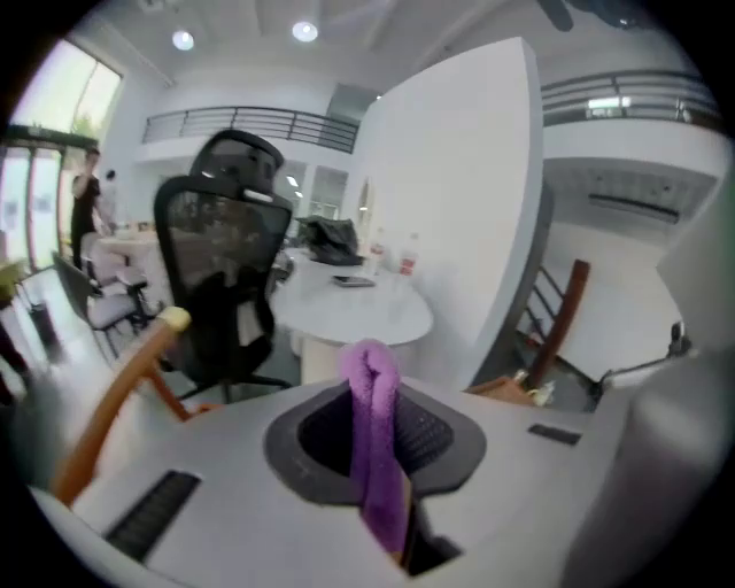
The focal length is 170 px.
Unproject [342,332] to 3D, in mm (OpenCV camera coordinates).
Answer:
(-47, 70, 304)

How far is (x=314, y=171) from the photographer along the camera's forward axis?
3071mm

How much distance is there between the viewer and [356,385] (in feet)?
0.270

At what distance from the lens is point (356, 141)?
9.573 feet

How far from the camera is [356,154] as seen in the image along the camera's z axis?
8.771ft

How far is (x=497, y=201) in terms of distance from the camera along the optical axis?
0.417 m

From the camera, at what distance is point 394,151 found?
115.8 centimetres

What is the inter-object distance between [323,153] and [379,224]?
10.177ft

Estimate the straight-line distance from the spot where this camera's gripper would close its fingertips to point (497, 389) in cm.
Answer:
40.2

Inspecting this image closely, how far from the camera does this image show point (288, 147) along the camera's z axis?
2728mm

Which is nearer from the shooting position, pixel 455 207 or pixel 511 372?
pixel 455 207

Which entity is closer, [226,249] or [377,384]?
[377,384]

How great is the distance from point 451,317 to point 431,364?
9.04 inches

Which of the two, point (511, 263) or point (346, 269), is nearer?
point (511, 263)

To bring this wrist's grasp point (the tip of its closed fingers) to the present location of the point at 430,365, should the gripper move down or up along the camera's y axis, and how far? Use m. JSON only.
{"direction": "down", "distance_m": 0.250}

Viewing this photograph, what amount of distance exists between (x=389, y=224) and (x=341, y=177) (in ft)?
10.609

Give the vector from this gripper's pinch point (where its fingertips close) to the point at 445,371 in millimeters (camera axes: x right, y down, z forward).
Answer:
(280, 243, 486)

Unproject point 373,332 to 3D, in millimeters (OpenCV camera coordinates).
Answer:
(9, 74, 324)

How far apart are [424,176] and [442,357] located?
88.3cm

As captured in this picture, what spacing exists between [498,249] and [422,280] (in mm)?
387

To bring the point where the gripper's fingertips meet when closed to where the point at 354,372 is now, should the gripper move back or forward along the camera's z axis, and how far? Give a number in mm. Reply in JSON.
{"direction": "back", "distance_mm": 25}

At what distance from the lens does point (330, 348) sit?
378 mm

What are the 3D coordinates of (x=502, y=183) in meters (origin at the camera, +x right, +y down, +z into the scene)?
(0.403, -0.336, 0.394)

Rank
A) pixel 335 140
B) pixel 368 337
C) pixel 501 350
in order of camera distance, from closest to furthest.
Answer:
pixel 368 337 < pixel 501 350 < pixel 335 140

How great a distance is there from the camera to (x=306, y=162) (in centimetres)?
295.2

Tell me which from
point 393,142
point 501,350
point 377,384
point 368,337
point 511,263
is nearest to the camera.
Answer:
point 377,384

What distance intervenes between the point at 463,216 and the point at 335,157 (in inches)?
150.41
